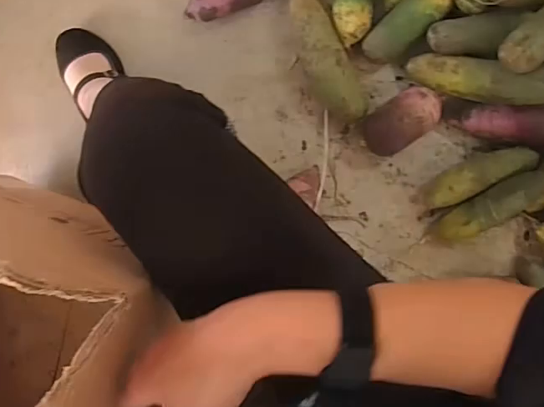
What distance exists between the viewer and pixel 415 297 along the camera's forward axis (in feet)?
0.885

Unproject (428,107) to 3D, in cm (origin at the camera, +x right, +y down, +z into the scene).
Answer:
(21.3, -13.4, 67.5)

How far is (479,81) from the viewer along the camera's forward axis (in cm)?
64.8

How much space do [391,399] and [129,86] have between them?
292 mm

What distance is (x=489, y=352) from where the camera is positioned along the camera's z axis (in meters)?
0.255

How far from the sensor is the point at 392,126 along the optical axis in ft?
2.282

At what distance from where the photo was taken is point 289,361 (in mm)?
270

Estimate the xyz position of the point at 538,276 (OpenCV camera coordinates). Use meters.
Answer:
(0.394, 0.101, 0.683)

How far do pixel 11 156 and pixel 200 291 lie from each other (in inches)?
22.03

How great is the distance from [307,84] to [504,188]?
1.057 ft

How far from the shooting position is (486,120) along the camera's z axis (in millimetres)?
692

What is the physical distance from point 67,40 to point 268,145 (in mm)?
364

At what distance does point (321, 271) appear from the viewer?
407mm

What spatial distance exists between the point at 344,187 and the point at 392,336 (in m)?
0.485

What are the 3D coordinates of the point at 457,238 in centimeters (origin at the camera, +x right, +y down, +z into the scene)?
(26.8, 4.7, 71.1)

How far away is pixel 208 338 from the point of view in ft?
0.906

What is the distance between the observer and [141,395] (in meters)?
0.296
